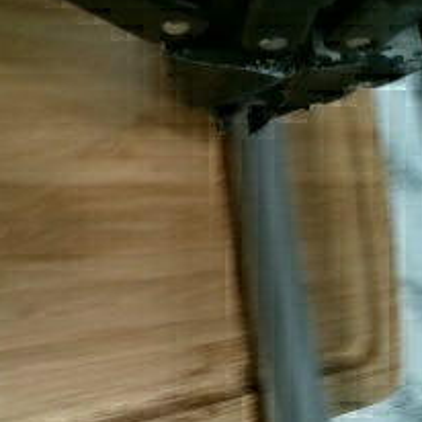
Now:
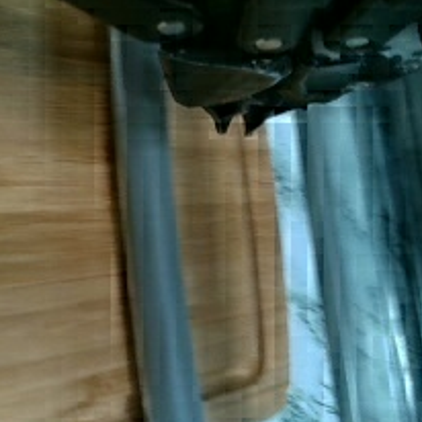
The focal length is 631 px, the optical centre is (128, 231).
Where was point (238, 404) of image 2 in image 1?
[353, 383]
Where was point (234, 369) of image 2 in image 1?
[346, 349]
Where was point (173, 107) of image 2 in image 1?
hidden
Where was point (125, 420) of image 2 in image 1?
[241, 389]
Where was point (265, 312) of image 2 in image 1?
[379, 294]
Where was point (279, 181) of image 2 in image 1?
[384, 167]
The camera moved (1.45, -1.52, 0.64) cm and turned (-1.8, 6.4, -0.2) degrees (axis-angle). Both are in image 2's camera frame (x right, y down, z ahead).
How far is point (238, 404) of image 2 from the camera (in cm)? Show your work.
In image 1: (353, 383)
Lens distortion: small
Corrected for the turn = (353, 383) rotated by (1.8, -6.4, 0.2) degrees = (275, 358)
Disparity in y = 358 - 404 = -46 px
Pixels from centre = 358 - 231 = 127 px
Depth = (focal length * move down - pixels from centre * move ahead) / disparity = (631 * (-1.52) - 127 * 0.64) / (-46) = (-959.12 - 81.28) / (-46) = -1040.4 / (-46) = 22.6 cm
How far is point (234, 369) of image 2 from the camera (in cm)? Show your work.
In image 1: (346, 349)
Lens distortion: small
Corrected for the turn = (346, 349) rotated by (1.8, -6.4, 0.2) degrees = (268, 326)
Disparity in y = 326 - 369 = -43 px
Pixels from centre = 326 - 231 = 95 px
Depth = (focal length * move down - pixels from centre * move ahead) / disparity = (631 * (-1.52) - 95 * 0.64) / (-43) = (-959.12 - 60.8) / (-43) = -1019.92 / (-43) = 23.7 cm
